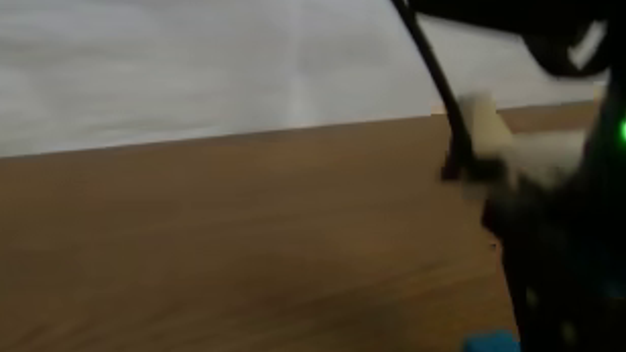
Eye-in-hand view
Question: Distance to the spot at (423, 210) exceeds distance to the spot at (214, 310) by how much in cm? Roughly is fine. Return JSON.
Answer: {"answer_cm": 14}

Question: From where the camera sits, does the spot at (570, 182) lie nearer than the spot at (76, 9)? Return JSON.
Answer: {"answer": true}

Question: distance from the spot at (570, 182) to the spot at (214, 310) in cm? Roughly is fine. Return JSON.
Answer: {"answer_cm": 23}

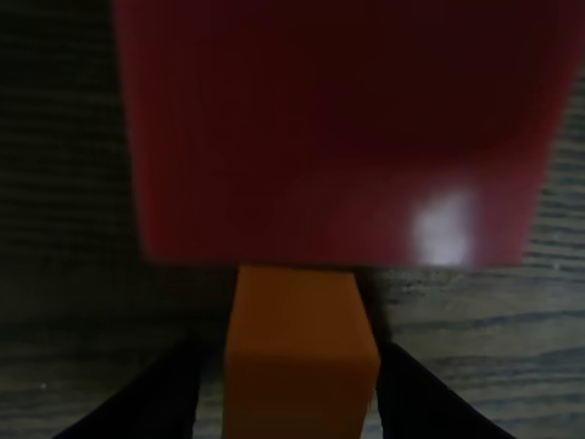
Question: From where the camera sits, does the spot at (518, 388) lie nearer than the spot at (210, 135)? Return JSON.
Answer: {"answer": false}

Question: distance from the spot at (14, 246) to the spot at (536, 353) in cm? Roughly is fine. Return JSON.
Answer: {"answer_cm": 13}

